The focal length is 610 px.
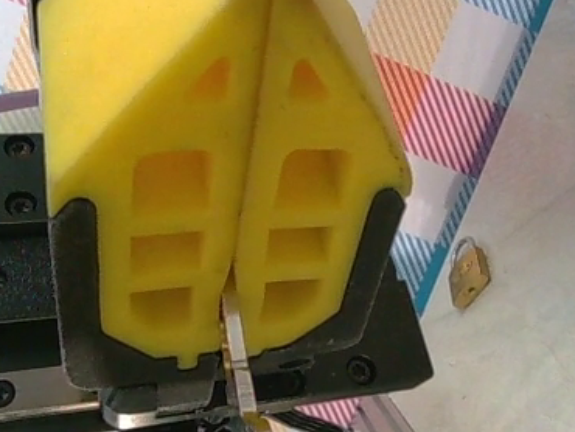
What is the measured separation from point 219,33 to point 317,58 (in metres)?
0.012

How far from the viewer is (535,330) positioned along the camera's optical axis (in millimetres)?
480

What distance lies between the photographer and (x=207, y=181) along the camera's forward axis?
0.081m

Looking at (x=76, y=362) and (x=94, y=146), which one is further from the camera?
(x=76, y=362)

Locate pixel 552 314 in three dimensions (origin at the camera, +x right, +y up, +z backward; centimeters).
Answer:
(20.0, -7.5, -46.9)

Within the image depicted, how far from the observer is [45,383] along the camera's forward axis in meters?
0.121

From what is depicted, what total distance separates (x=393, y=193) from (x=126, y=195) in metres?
0.038

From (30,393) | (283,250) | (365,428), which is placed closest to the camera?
(283,250)

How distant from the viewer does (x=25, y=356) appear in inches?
4.89

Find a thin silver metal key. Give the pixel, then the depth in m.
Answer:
[238, 355], 0.093 m

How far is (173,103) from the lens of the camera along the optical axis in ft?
0.233

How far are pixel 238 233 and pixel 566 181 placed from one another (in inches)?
19.34

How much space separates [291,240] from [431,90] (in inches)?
26.01

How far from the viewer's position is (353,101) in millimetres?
78

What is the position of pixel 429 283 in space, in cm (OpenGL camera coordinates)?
(17.0, -8.2, -74.3)

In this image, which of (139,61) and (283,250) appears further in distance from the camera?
(283,250)

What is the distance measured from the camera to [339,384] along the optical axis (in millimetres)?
127

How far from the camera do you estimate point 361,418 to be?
2.401 feet
